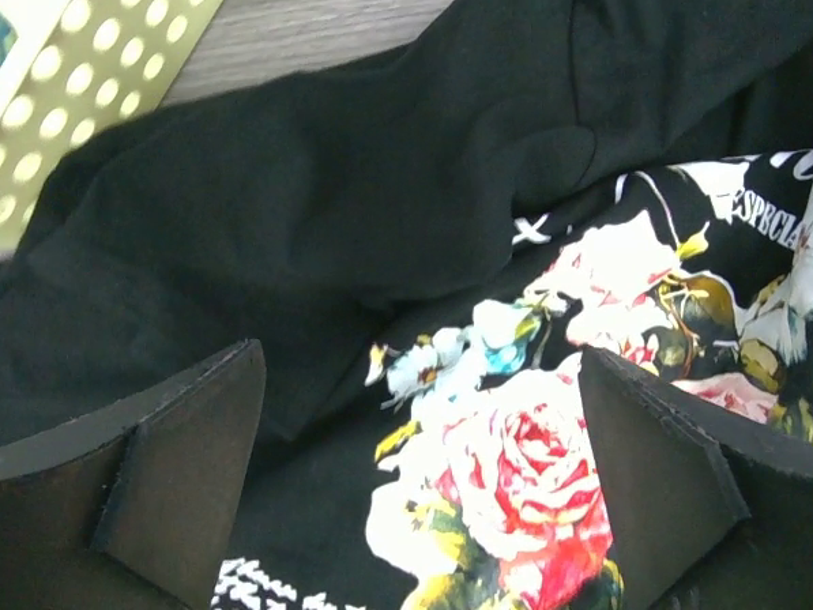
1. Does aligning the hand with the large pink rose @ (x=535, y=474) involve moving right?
Yep
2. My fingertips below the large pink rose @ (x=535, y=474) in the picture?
Nope
